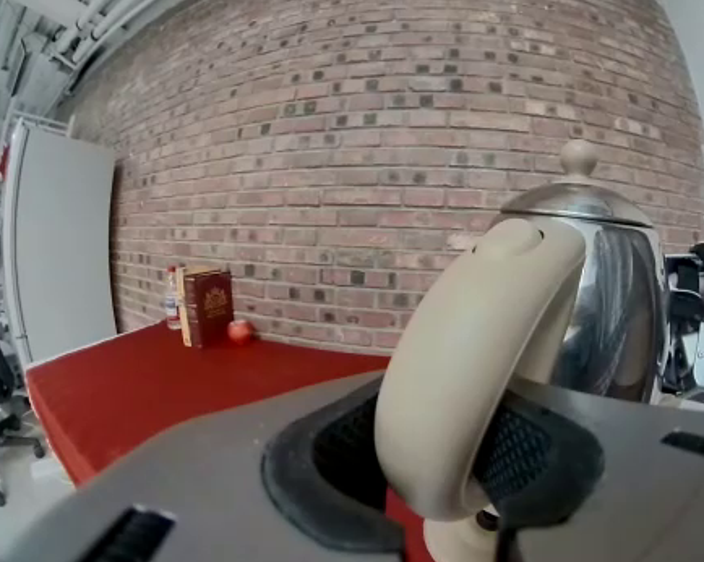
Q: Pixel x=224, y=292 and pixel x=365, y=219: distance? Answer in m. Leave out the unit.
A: 0.531
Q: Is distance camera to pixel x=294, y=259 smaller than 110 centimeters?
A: Yes
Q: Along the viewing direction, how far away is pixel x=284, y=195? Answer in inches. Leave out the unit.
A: 29.1
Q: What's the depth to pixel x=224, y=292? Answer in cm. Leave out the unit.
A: 82.5
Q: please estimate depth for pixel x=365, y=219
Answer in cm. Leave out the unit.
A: 67.0
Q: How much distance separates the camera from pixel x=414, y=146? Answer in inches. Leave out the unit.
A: 23.4
